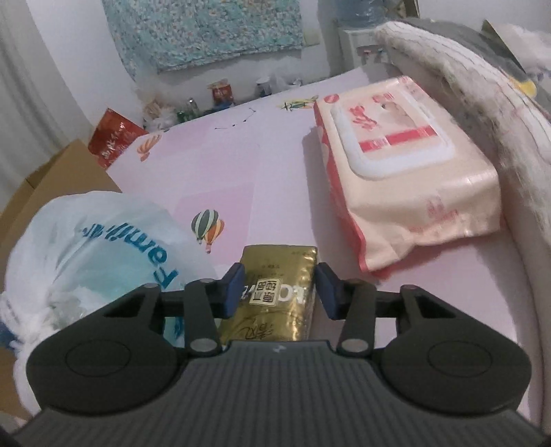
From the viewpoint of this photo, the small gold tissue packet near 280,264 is 5.0 in away.
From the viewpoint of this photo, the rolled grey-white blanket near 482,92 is 4.8 in away.
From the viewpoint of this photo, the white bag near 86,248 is 5.0 in away.
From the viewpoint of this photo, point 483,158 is 4.4 in away.
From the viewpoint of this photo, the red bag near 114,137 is 46.0 in away.
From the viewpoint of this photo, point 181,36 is 47.6 in away.
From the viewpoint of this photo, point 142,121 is 59.4 in away.
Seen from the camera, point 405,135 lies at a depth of 5.7 in.
